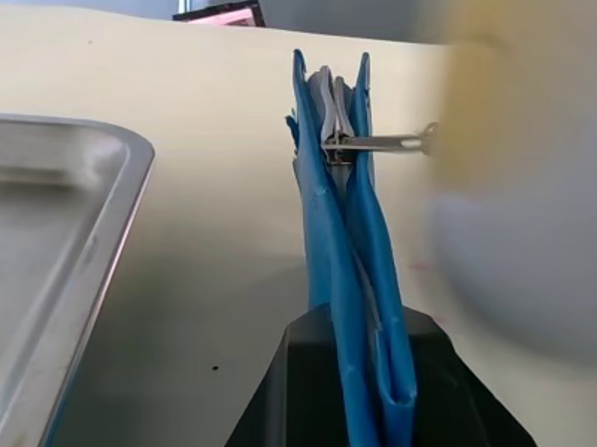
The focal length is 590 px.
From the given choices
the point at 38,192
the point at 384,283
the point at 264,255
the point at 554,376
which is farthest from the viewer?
the point at 38,192

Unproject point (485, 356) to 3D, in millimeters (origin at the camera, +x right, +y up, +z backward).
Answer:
(60, -43, -186)

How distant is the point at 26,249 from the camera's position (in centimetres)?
22.7

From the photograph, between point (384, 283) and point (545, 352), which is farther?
point (545, 352)

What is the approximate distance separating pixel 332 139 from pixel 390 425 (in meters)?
0.063

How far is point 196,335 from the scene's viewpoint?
0.609 feet

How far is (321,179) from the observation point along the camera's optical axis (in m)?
0.103

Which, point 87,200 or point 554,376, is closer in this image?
point 554,376

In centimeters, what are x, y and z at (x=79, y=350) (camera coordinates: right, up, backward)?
(-5.5, -3.2, -14.5)

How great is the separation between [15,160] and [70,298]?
15.4 cm

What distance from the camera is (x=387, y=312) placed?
7.2 cm

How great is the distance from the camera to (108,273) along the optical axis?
0.176 meters

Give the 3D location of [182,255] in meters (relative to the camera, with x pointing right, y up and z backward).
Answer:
(-0.045, -0.012, -0.227)

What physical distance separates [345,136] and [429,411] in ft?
0.203

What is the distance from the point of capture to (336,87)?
0.401 ft

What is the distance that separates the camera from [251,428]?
2.51 inches

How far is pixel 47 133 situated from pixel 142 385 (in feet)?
0.549

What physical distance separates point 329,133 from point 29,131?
22.0 cm

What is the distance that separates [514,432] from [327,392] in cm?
2.1

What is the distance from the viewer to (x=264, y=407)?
66 mm

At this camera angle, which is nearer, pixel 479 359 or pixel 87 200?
pixel 479 359

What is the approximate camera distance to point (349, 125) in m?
0.116

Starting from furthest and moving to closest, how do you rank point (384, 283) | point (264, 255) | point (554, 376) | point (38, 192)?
point (38, 192), point (264, 255), point (554, 376), point (384, 283)
